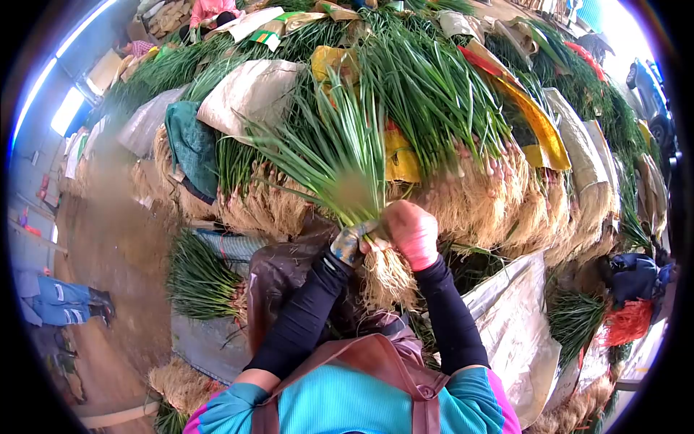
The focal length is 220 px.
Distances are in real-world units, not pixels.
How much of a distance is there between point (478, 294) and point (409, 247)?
434mm

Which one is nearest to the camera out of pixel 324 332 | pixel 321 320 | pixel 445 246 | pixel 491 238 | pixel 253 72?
pixel 321 320

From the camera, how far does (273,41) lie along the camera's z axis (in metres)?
0.868

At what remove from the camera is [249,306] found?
0.392 meters

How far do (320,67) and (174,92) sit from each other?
101.4cm

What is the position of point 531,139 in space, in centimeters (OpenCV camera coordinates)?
(47.1, -18.2, 40.1)

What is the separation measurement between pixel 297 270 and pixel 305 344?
0.495 ft

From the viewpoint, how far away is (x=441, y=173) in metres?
0.468

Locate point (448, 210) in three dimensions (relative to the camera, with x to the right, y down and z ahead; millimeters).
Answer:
(229, 0, 466)

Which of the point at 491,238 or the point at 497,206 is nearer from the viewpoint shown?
the point at 497,206

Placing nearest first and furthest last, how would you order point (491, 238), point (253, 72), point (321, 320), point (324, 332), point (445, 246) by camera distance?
point (321, 320) < point (324, 332) < point (491, 238) < point (445, 246) < point (253, 72)

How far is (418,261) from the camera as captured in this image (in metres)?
0.351

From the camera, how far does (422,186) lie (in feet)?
1.651

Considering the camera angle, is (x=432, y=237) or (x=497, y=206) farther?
(x=497, y=206)

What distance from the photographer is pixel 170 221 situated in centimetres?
89.2

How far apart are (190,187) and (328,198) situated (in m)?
0.551

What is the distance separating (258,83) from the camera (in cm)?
65.2

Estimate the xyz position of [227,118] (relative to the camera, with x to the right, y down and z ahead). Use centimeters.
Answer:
(-37.3, -28.7, 57.8)

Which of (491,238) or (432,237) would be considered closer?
(432,237)

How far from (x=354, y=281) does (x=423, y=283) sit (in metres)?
0.137

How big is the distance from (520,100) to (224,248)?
115.8cm

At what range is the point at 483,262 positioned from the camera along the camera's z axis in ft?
2.365

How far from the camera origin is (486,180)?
1.321 feet
